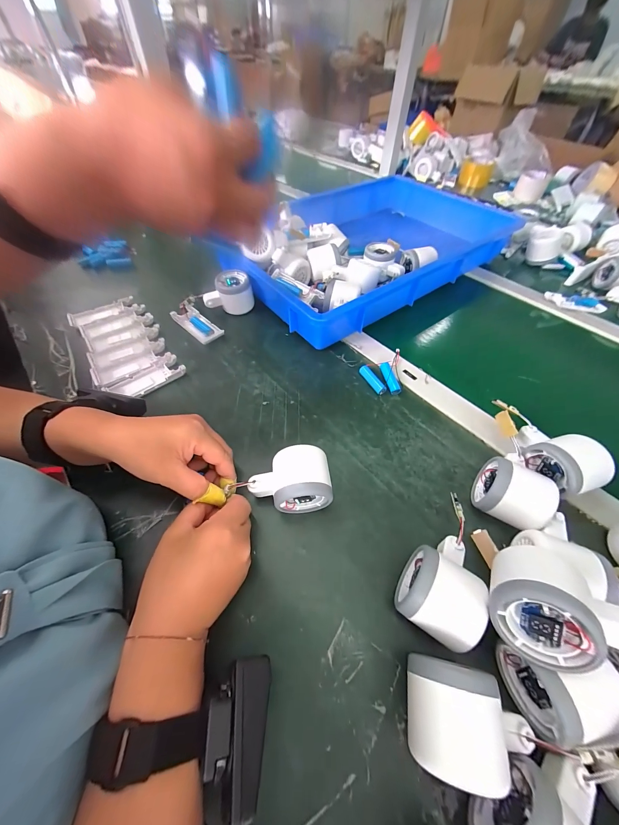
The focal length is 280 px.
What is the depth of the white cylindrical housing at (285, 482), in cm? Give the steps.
Edges: (236, 485), (331, 484)
Physical size ≈ 9.7 cm
Apparent size = √((331 − 236)² + (485 − 484)²) = 95 px
Distance from the camera = focal length × physical size / apparent size = 280 × 9.7 / 95 = 28.6 cm
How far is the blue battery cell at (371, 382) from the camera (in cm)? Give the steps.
Edges: (361, 366), (384, 393)
Physical size ≈ 5.2 cm
Apparent size = √((384 − 361)² + (393 − 366)²) = 35 px
Distance from the camera = focal length × physical size / apparent size = 280 × 5.2 / 35 = 41.6 cm
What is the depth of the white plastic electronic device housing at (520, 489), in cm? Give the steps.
Edges: (476, 475), (555, 514)
Physical size ≈ 8.9 cm
Apparent size = √((555 − 476)² + (514 − 475)²) = 88 px
Distance from the camera = focal length × physical size / apparent size = 280 × 8.9 / 88 = 28.3 cm
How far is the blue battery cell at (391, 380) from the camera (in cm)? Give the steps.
Edges: (384, 362), (397, 394)
Physical size ≈ 4.9 cm
Apparent size = √((397 − 384)² + (394 − 362)²) = 35 px
Distance from the camera = focal length × physical size / apparent size = 280 × 4.9 / 35 = 39.2 cm
